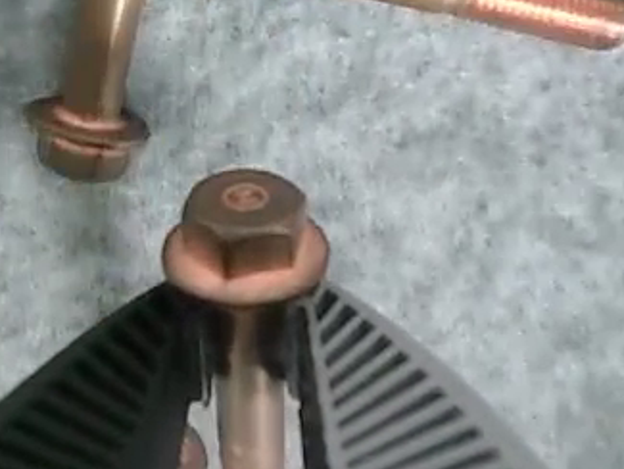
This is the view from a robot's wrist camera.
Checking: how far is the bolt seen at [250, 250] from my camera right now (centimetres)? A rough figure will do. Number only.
11
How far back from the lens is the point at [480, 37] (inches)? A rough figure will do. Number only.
6
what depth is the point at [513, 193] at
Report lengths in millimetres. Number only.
156
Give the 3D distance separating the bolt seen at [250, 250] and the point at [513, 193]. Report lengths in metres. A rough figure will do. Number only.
0.06
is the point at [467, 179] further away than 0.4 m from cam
No.
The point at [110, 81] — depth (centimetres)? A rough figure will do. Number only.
14
